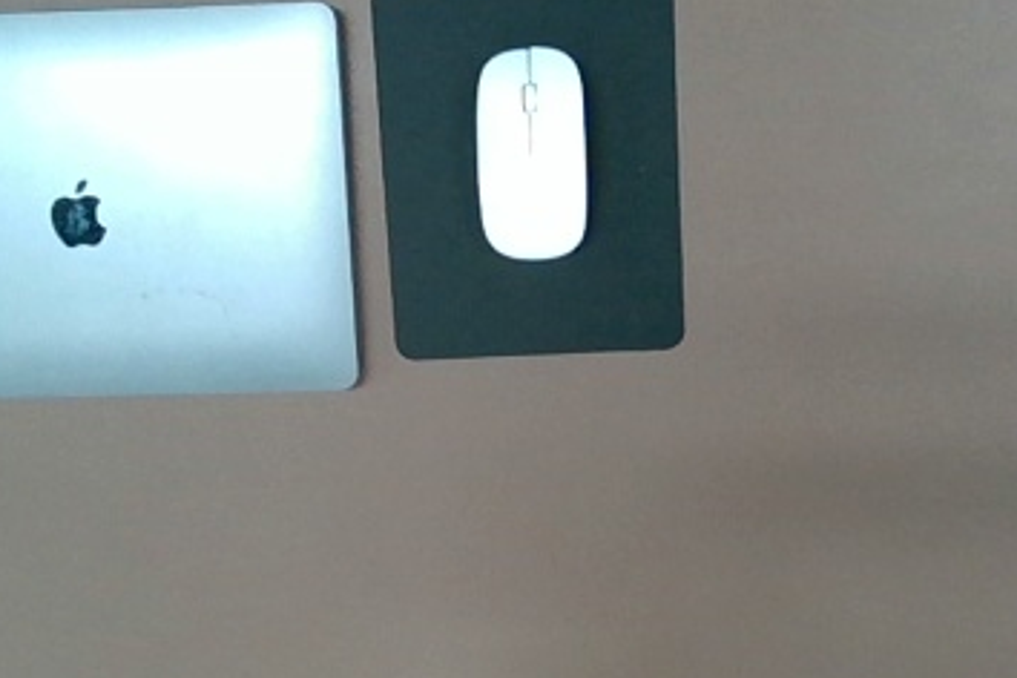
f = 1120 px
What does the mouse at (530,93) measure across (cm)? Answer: Best guess: 5.7 centimetres.
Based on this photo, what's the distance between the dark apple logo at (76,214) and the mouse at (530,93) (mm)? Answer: My estimate is 262 millimetres.
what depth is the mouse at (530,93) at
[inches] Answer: It's about 23.3 inches away.
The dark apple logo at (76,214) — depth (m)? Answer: Somewhere near 0.617 metres.
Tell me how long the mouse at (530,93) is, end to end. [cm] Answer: I'd guess 11.3 centimetres.
